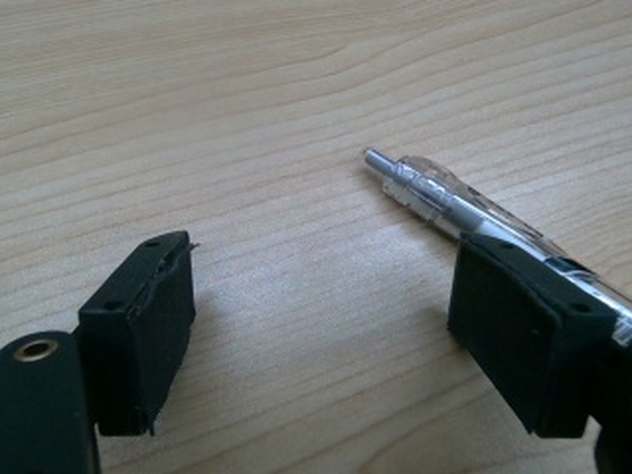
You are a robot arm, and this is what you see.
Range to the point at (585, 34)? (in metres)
The range from the camera to the point at (585, 34) is 0.171 metres.

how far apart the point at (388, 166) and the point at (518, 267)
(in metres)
The point at (388, 166) and the point at (518, 267) are 0.052 metres apart.

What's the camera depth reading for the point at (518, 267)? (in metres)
The distance between the lens and the point at (518, 267) is 0.078 metres.

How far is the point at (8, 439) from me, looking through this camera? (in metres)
Looking through the camera, the point at (8, 439) is about 0.045 metres away.

